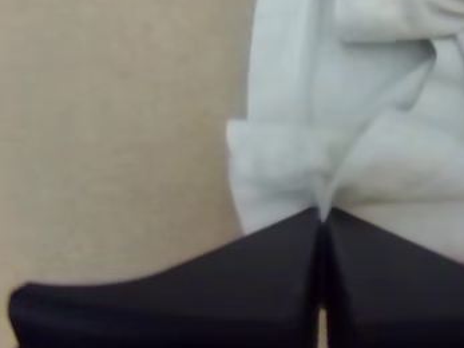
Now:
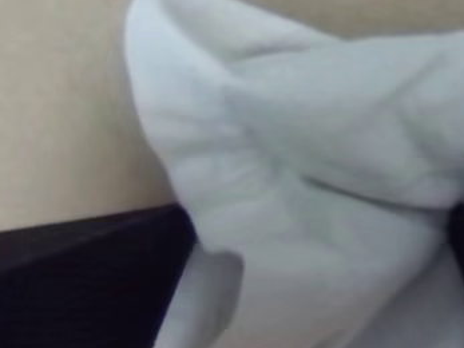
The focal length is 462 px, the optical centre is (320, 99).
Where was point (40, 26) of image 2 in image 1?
out of view
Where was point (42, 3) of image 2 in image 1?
out of view
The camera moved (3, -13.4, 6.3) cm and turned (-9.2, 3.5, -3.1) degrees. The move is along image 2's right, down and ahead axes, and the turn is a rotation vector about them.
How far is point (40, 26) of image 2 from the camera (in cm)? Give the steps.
In image 1: out of view, so can't triangulate
Estimated depth ≈ 9.7 cm
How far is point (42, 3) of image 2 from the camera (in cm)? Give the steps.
In image 1: out of view, so can't triangulate
Estimated depth ≈ 9.7 cm
